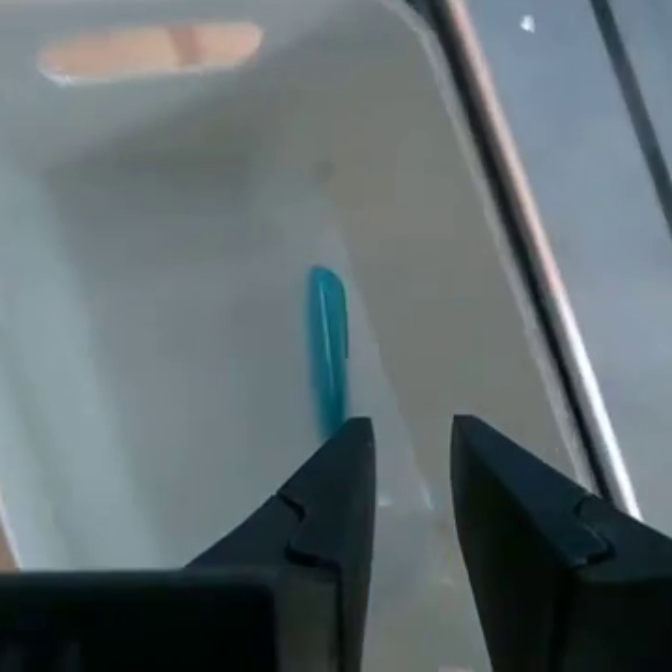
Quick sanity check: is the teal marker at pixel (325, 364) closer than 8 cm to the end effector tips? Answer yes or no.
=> no
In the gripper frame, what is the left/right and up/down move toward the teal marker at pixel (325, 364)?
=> left: 2.4 cm, down: 3.4 cm
